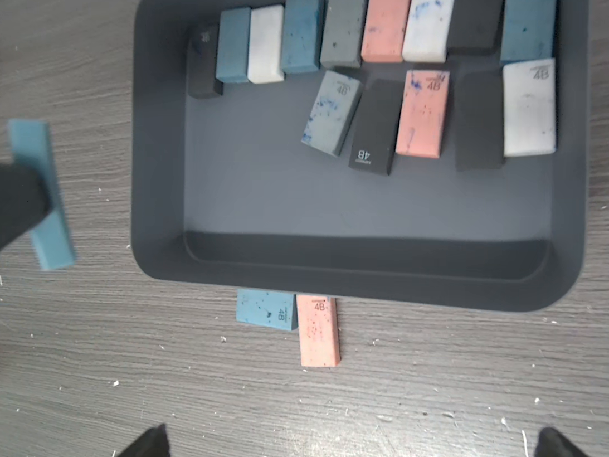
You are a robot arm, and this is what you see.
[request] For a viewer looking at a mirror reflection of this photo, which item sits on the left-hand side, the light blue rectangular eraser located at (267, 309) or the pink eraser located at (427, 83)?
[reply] the pink eraser
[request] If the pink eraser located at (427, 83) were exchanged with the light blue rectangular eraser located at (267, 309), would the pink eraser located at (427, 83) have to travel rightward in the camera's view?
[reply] no
